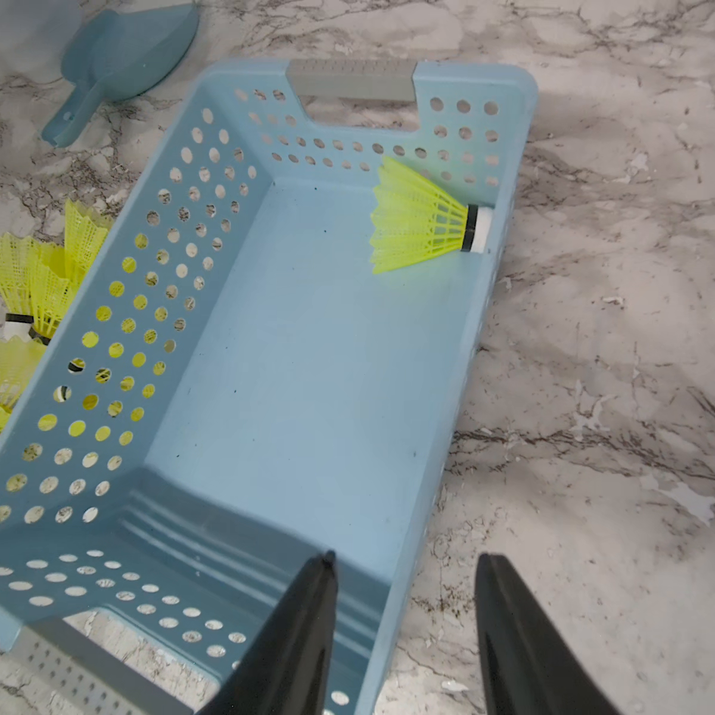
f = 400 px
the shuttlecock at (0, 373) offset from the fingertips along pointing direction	167 mm.
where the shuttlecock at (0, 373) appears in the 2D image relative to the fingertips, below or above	Above.
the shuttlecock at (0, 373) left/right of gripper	Left.
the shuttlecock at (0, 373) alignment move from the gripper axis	Left by 264 mm, down by 41 mm.
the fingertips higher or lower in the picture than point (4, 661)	Higher.
